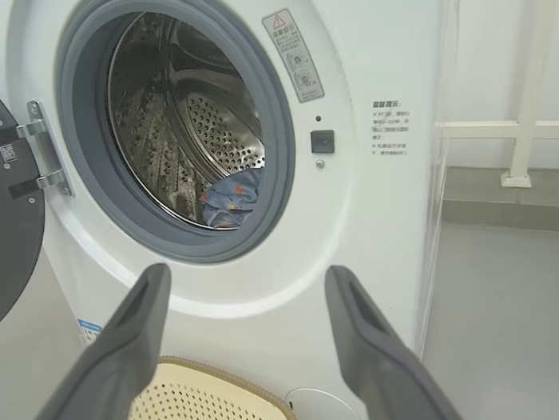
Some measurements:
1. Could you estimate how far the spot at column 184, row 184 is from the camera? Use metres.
approx. 0.810 m
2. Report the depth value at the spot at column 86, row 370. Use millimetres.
approx. 68 mm
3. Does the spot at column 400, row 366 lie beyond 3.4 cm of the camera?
yes
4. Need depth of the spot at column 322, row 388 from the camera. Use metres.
approx. 0.509 m
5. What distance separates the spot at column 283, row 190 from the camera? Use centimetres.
approx. 42.3 cm
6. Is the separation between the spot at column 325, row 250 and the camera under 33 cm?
no
